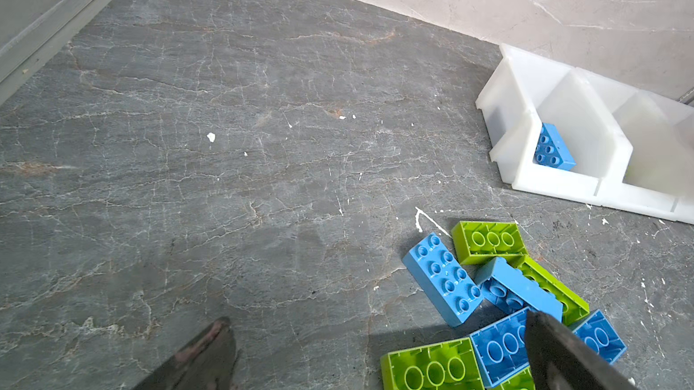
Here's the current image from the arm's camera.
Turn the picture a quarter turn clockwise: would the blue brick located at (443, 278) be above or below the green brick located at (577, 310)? Above
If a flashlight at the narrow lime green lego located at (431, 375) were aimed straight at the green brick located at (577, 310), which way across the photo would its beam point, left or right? Right
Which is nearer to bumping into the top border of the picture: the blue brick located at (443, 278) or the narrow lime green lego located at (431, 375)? The blue brick
